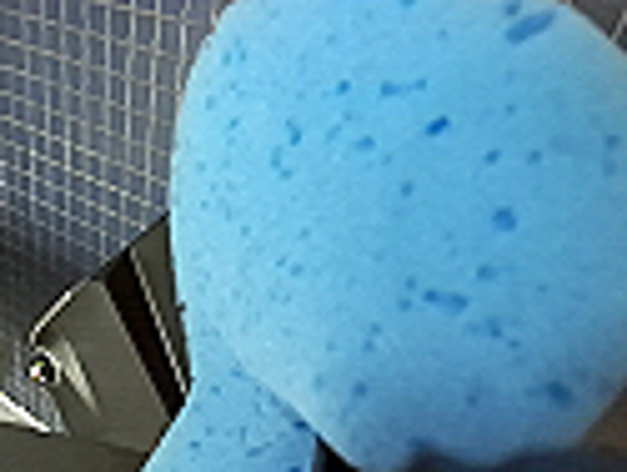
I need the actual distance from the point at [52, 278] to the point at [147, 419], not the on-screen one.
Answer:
65.7 cm
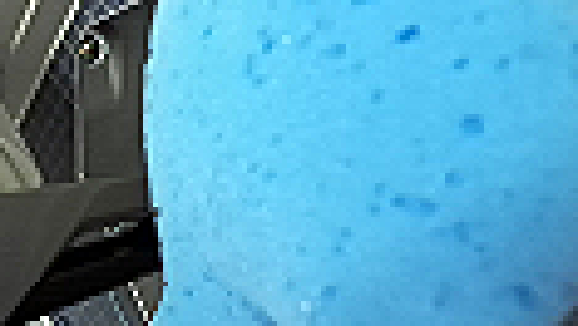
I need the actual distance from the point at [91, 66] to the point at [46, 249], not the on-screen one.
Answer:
51.1 cm
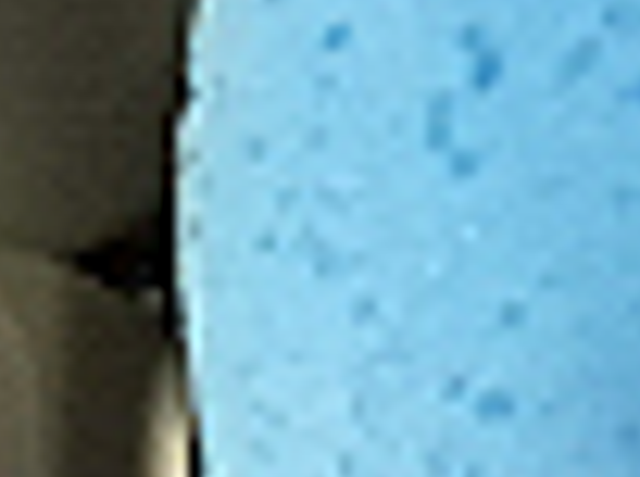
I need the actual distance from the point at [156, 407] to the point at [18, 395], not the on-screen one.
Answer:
2.7 cm
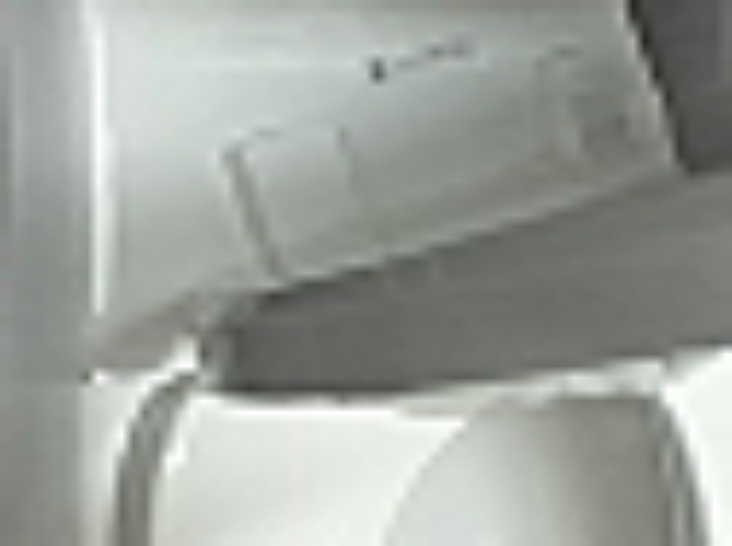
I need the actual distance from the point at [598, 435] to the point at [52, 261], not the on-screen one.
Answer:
26.4 cm
